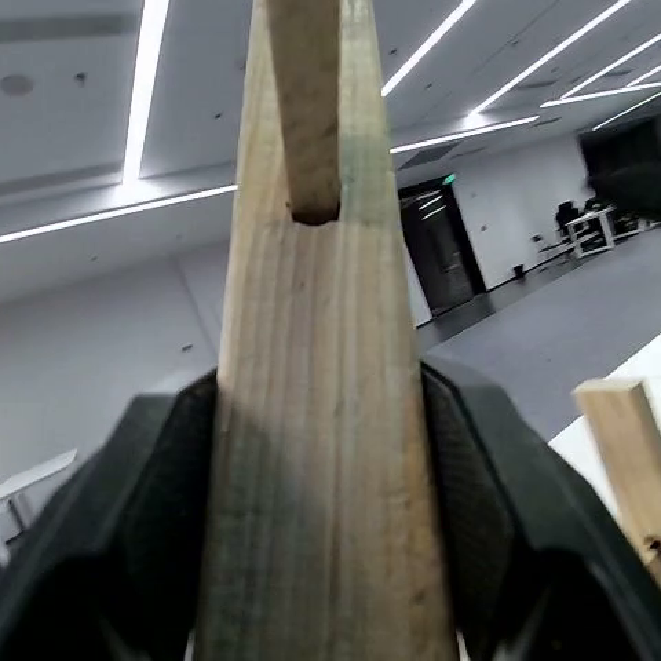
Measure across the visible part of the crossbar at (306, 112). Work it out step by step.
Actual size ≈ 1.1 cm
Endpoints: (279, 113), (337, 112)
Apparent size = √((337 - 279)² + (113 - 112)²) = 58 px
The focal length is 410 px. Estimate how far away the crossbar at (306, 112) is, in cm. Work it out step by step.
Distance = focal length × actual size / apparent size = 410 × 1.1 / 58 = 7.8 cm
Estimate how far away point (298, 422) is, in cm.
7.5
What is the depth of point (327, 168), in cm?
8.7
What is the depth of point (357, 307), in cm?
8.5
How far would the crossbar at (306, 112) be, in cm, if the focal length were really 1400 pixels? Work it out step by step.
Distance = focal length × actual size / apparent size = 1400 × 1.1 / 58 = 26.6 cm
